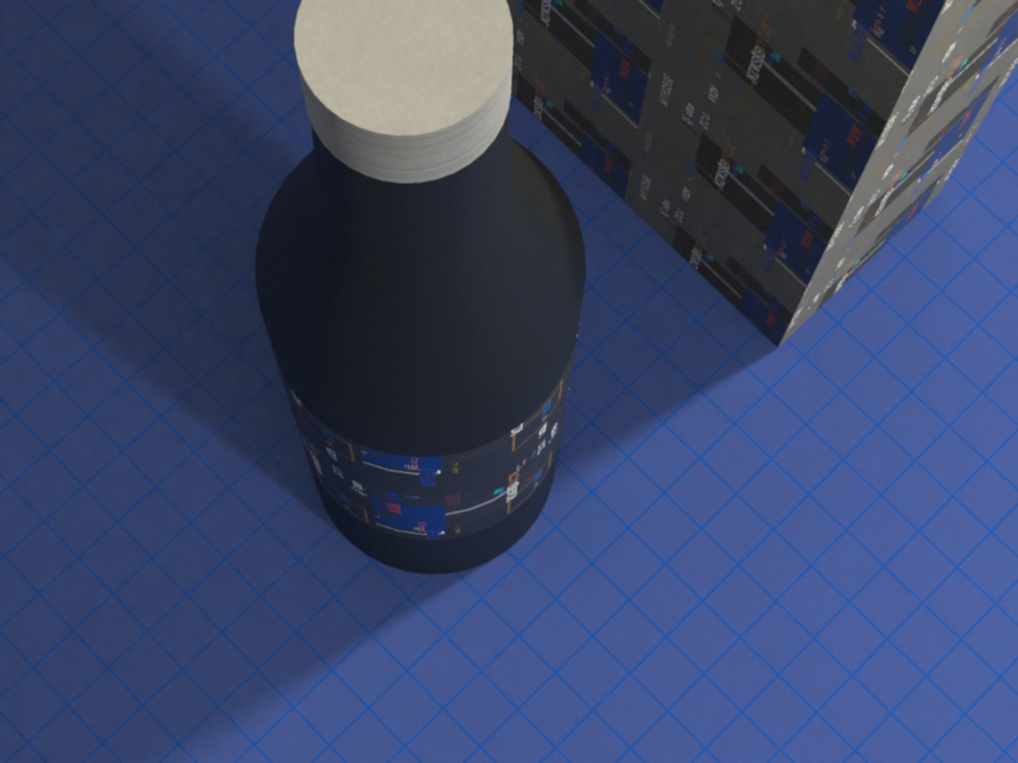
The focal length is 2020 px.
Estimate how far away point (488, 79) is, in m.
0.275
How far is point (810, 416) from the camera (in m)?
0.502
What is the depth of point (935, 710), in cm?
48.2
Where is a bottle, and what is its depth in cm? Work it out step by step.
Position in the image: (421, 284)
Edges: (256, 287), (584, 287)
Apparent size = 584 - 256 = 328 px
Real size ≈ 5.8 cm
Depth = focal length · real size / apparent size = 2020 · 5.8 / 328 = 35.7 cm
